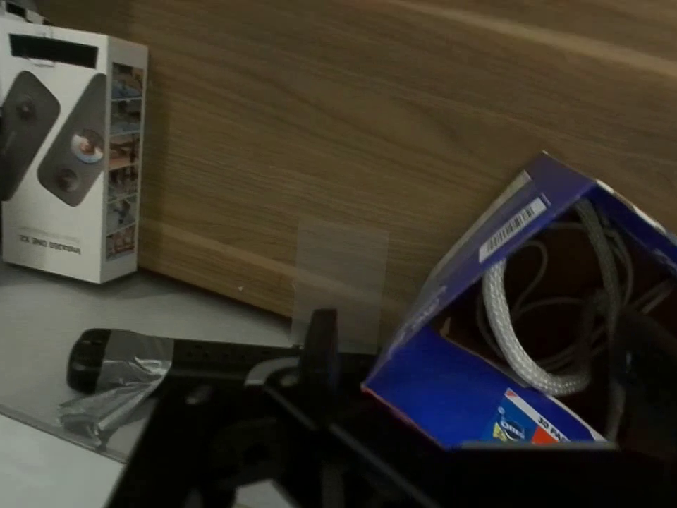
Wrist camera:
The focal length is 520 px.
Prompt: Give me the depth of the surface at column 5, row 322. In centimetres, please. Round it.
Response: around 46cm

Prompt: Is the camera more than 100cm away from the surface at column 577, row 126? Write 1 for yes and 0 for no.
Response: 0

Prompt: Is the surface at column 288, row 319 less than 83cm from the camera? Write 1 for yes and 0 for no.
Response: 1

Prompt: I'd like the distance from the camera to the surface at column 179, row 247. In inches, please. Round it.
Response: around 22in

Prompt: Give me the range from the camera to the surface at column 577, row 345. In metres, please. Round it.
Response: around 0.47m

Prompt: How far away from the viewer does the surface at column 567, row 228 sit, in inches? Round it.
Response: around 18in

